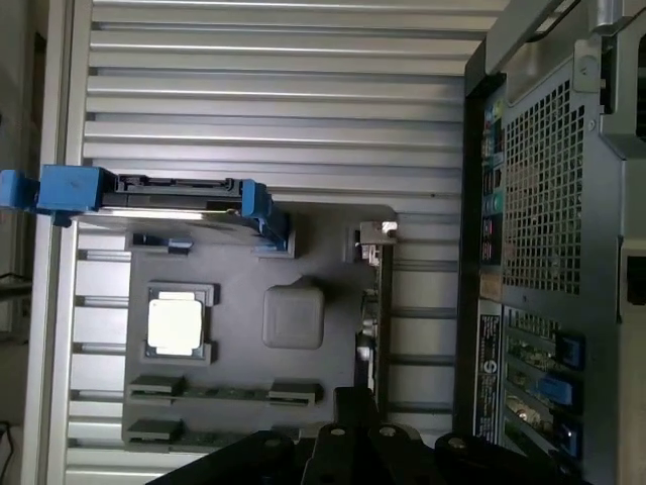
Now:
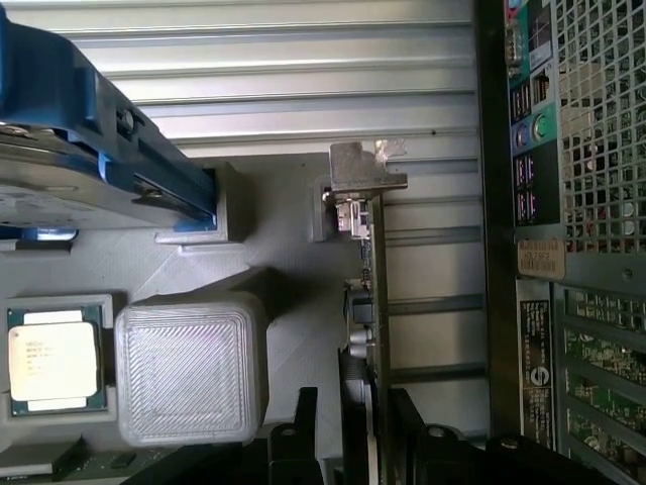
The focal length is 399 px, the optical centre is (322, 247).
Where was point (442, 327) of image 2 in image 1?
[427, 329]
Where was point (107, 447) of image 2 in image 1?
[198, 384]
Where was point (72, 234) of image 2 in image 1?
[189, 244]
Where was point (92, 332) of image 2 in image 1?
[200, 308]
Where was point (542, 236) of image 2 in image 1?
[492, 272]
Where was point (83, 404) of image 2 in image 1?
[189, 353]
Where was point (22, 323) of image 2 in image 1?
[158, 298]
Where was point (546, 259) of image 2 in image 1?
[493, 287]
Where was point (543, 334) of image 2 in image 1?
[495, 338]
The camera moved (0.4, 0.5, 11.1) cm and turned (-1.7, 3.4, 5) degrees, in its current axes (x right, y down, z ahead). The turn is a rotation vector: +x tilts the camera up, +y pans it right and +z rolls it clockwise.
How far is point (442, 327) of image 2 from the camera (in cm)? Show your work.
Same point in image 1: (427, 329)
Lens distortion: small
Corrected for the turn = (427, 329) rotated by (1.7, -3.4, -5) degrees = (408, 307)
Shift in x = 408 - 442 = -34 px
Pixels from centre = 408 - 322 = 86 px
Depth = (focal length × move right - pixels from centre × move ahead) / shift = (399 × 0.4 - 86 × 11.1) / (-34) = (159.6 - 954.6) / (-34) = -795 / (-34) = 23.4 cm
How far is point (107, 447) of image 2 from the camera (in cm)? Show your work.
Same point in image 1: (198, 384)
Lens distortion: small
Corrected for the turn = (198, 384) rotated by (1.7, -3.4, -5) degrees = (185, 385)
Shift in x = 185 - 107 = 78 px
Pixels from centre = 185 - 322 = -137 px
Depth = (focal length × move right - pixels from centre × move ahead) / shift = (399 × 0.4 - (-137) × 11.1) / 78 = (159.6 - (-1520.7)) / 78 = 1680.3 / 78 = 21.5 cm
